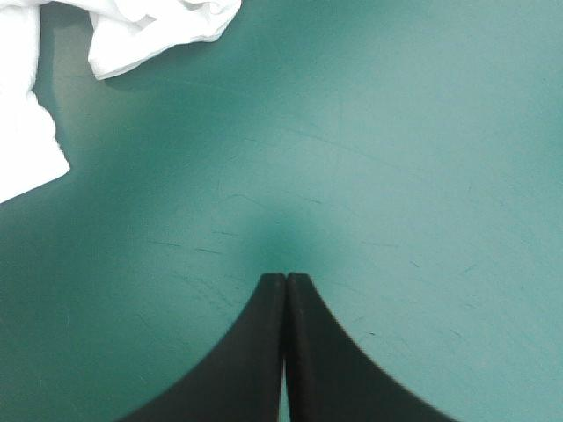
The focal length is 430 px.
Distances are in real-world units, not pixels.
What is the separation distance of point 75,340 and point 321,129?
219 millimetres

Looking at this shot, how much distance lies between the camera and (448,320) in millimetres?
300

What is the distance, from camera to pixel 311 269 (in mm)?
298

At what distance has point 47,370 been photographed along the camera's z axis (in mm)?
291

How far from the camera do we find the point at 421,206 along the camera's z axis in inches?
11.91

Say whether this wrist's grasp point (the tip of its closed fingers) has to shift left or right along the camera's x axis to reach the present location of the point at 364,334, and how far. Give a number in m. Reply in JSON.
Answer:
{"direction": "right", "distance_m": 0.056}

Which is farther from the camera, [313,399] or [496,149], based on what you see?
[496,149]

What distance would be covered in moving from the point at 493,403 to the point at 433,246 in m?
0.11

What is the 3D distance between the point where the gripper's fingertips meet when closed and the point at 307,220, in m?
0.18

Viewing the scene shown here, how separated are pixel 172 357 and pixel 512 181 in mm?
262

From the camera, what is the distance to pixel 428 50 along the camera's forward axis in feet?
1.01

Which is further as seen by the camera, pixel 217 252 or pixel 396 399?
pixel 217 252

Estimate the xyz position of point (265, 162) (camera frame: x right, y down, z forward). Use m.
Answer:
(-0.011, -0.020, 0.301)

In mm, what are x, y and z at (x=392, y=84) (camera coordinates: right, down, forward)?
(79, -74, 306)

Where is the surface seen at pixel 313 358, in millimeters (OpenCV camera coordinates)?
(6, 30, 78)

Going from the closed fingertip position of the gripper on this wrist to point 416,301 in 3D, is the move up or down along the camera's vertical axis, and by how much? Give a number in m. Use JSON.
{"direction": "down", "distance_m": 0.044}

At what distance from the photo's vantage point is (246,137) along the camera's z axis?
0.30 meters

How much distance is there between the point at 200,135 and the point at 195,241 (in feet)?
0.24

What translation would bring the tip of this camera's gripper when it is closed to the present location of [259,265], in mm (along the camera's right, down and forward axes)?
(-16, 19, 175)

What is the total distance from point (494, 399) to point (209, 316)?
0.20m

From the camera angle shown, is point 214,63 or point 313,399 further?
point 214,63

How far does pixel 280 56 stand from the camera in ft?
1.00

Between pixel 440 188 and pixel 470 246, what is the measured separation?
0.04 metres

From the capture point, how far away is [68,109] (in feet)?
0.98

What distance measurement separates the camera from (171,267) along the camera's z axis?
11.64 inches
